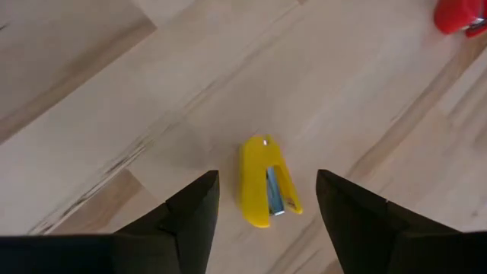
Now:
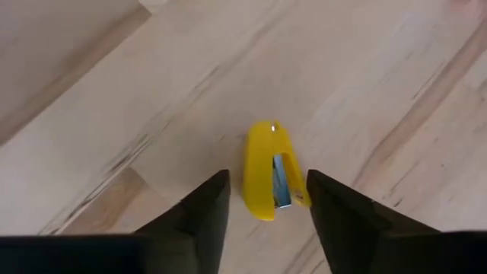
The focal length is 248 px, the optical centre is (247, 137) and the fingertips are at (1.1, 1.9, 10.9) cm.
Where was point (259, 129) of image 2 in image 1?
[252, 143]
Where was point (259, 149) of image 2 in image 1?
[253, 161]
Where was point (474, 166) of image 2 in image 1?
[442, 184]
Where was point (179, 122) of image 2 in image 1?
[177, 128]
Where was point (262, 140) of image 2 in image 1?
[256, 153]
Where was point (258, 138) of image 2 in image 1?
[252, 152]
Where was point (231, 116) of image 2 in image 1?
[226, 127]
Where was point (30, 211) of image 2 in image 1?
[25, 207]
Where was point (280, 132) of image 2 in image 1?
[272, 146]
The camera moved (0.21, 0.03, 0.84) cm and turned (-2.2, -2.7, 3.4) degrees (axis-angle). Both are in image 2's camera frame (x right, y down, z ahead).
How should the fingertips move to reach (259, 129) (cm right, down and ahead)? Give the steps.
In image 1: (252, 143)
Lens distortion: small
Without the rotation = (252, 143) rotated by (2.2, 2.7, -3.4) degrees = (264, 133)
Parallax in x = 264 − 259 = 5 px, too small to triangulate
Depth ≈ 10.4 cm
Right of the camera = (x − centre x) × depth / focal length = (259 − 247) × 10.4 / 248 = 0.5 cm
Down from the camera = (y − centre y) × depth / focal length = (129 − 137) × 10.4 / 248 = -0.3 cm
Offset = (right, down, depth) − fingertips = (0.5, -0.3, 10.4) − (1.1, 1.9, 10.9) = (-0.6, -2.2, -0.5) cm
Between the fingers? no
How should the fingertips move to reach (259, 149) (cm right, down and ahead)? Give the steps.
In image 1: (253, 161)
Lens distortion: small
Without the rotation = (253, 161) rotated by (2.2, 2.7, -3.4) degrees = (266, 151)
Parallax in x = 266 − 259 = 7 px, too small to triangulate
Depth ≈ 9.6 cm
Right of the camera = (x − centre x) × depth / focal length = (259 − 247) × 9.6 / 248 = 0.5 cm
Down from the camera = (y − centre y) × depth / focal length = (149 − 137) × 9.6 / 248 = 0.5 cm
Offset = (right, down, depth) − fingertips = (0.5, 0.5, 9.6) − (1.1, 1.9, 10.9) = (-0.6, -1.4, -1.3) cm
Between the fingers? maybe
